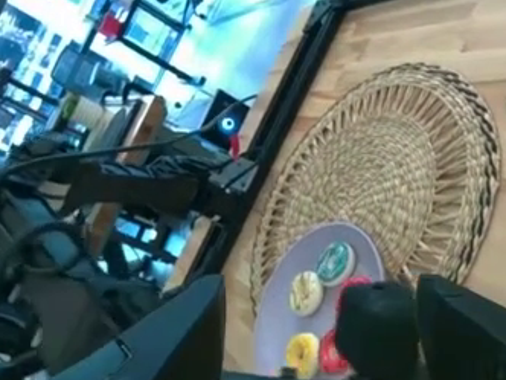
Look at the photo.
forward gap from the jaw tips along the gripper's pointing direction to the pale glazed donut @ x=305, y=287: 0.389 m.
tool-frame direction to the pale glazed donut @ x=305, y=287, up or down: Down.
